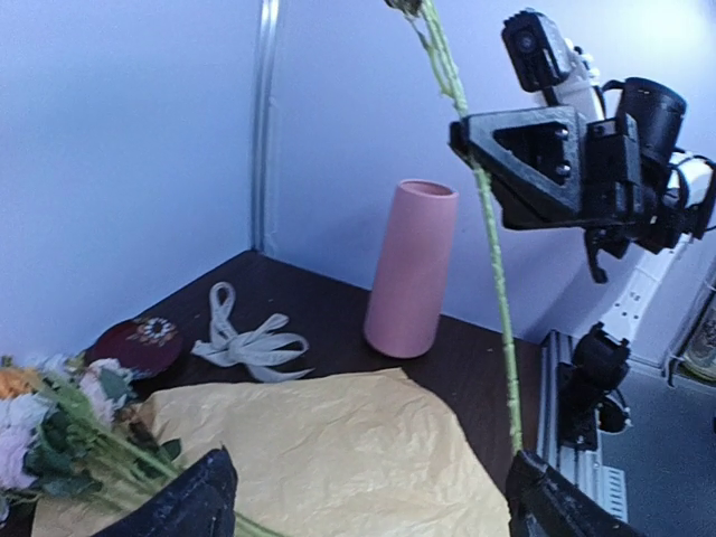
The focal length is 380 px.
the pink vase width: 0.102 m
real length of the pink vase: 0.276 m
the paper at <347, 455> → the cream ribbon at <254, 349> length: 0.220 m
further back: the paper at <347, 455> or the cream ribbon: The cream ribbon
